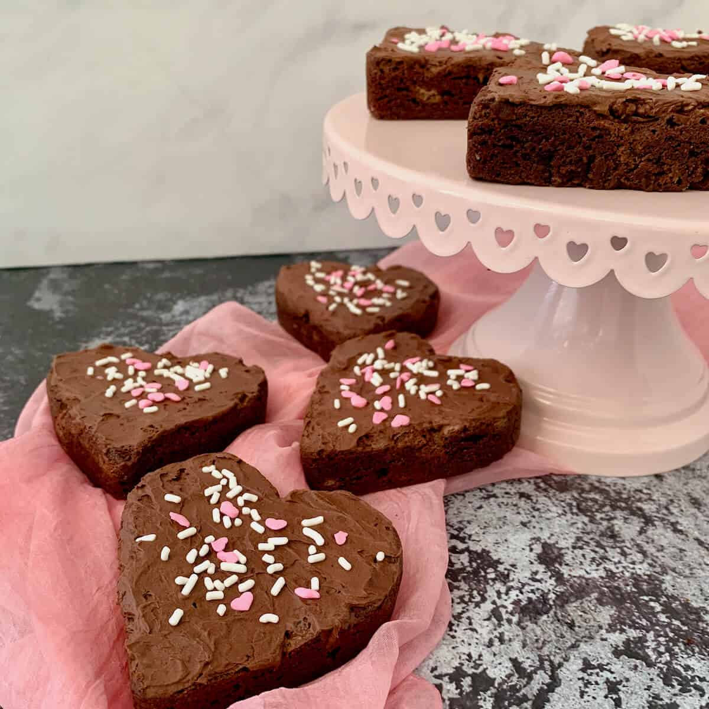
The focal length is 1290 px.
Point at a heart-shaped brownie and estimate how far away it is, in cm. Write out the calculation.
Pixel: (405, 415)
Edges: (302, 429), (520, 397)
Apparent size = √((520 - 302)² + (429 - 397)²) = 220 px
Physical size ≈ 7.3 cm
Depth = focal length × physical size / apparent size = 1290 × 7.3 / 220 = 42.8 cm
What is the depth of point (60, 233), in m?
0.603
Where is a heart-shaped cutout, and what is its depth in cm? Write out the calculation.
Pixel: (250, 593)
Edges: (120, 602), (401, 563)
Apparent size = √((401 - 120)² + (602 - 563)²) = 284 px
Physical size ≈ 8.1 cm
Depth = focal length × physical size / apparent size = 1290 × 8.1 / 284 = 36.8 cm
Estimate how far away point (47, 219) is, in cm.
59.7
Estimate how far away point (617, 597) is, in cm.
39.6
